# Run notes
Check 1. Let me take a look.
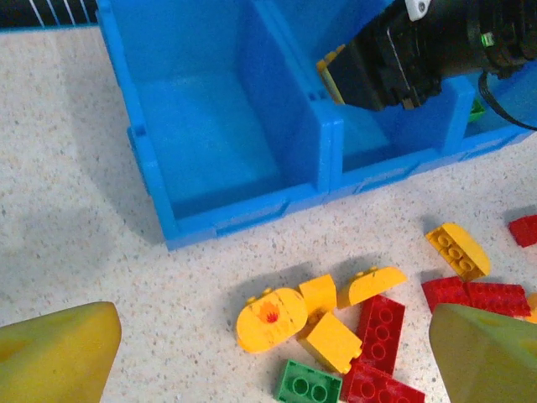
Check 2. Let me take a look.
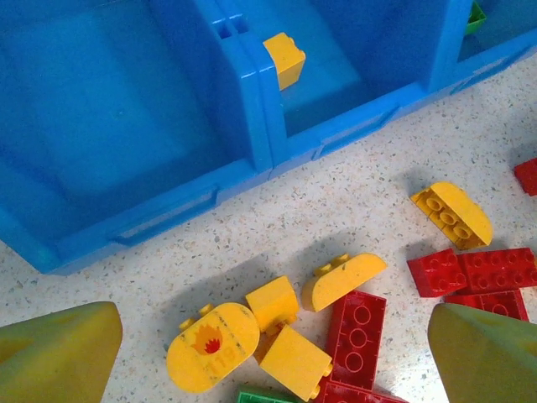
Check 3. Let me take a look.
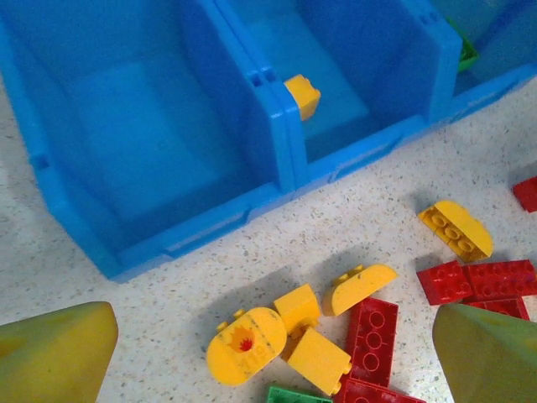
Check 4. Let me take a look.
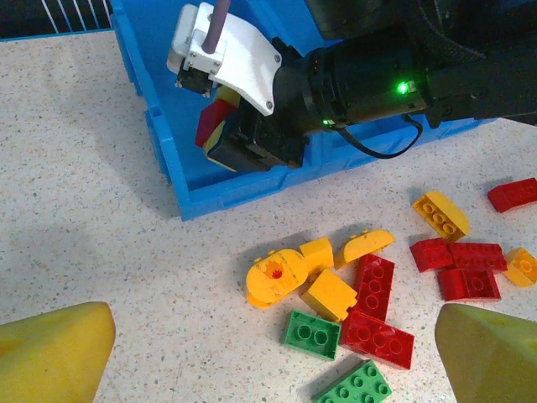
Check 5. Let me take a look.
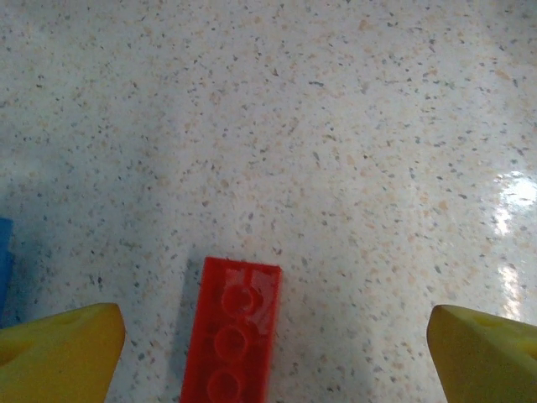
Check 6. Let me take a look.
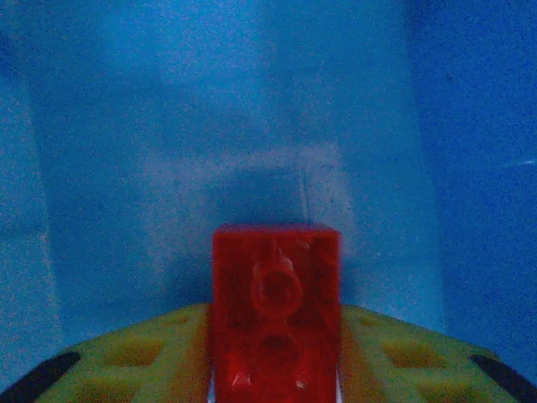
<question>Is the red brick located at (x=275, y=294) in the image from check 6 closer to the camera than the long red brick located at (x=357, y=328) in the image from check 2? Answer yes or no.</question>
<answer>Yes.</answer>
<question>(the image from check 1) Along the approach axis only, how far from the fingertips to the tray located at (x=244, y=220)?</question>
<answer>About 181 mm.</answer>
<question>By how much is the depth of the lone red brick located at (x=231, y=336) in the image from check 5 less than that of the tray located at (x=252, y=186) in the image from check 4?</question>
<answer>200 mm.</answer>
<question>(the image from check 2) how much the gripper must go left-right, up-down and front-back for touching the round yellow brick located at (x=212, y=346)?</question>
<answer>Left: 38 mm; down: 104 mm; forward: 75 mm.</answer>
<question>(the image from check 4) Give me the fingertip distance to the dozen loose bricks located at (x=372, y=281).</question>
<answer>About 264 mm.</answer>
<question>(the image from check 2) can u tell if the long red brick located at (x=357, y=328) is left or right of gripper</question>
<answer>Right.</answer>
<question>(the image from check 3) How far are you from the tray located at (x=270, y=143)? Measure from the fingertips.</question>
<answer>About 156 mm.</answer>
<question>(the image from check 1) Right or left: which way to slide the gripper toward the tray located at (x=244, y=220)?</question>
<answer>Left.</answer>
